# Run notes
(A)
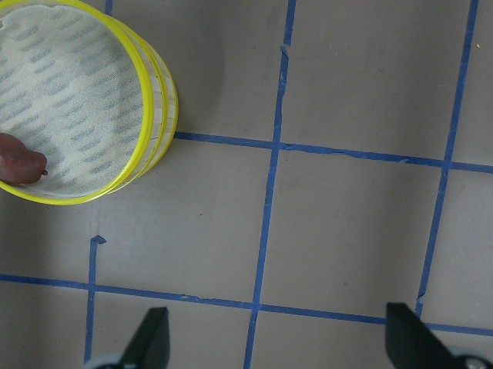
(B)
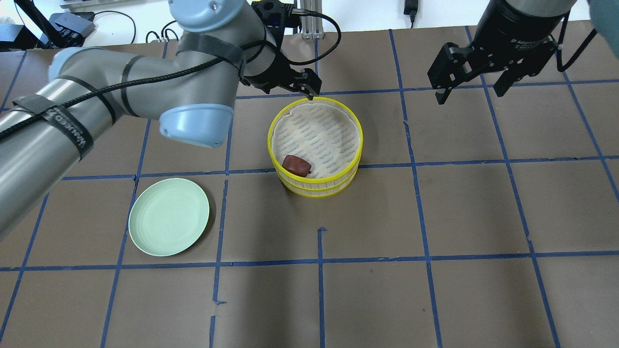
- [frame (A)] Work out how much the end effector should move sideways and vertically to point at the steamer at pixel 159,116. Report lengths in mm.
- 111 mm left, then 106 mm up.
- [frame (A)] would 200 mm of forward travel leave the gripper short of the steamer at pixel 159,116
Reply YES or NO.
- YES.
